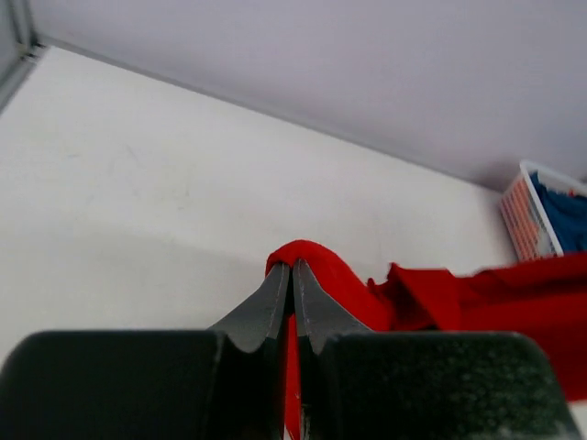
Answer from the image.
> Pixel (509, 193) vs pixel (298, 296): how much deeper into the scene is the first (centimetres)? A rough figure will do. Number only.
70
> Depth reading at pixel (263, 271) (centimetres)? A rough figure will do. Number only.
52
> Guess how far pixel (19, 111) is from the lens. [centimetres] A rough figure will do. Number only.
50
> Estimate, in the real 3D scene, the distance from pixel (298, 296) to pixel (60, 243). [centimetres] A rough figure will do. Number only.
44
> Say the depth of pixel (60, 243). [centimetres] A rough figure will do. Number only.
43
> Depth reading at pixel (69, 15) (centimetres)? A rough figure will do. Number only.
57
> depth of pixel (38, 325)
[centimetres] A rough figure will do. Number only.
38
